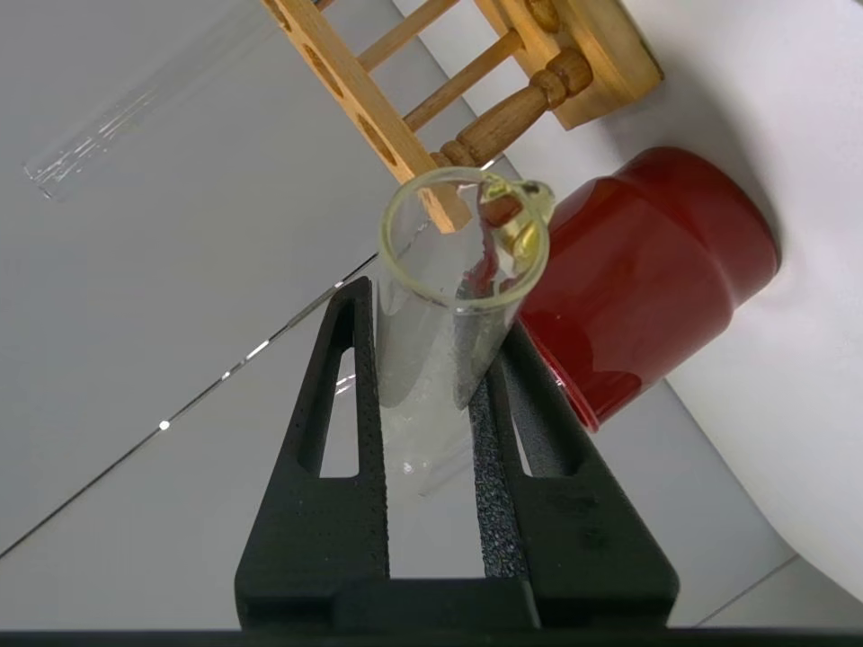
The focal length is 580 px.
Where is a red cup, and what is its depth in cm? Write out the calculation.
Position in the image: (664, 252)
Edges: (573, 192), (697, 350)
Size in pixels = √((697 - 573)² + (350 - 192)²) = 201 px
True size ≈ 7.5 cm
Distance from the camera = focal length × true size / size in pixels = 580 × 7.5 / 201 = 21.6 cm
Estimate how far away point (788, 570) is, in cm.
48.4
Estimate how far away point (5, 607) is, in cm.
46.1
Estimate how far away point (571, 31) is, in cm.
19.8
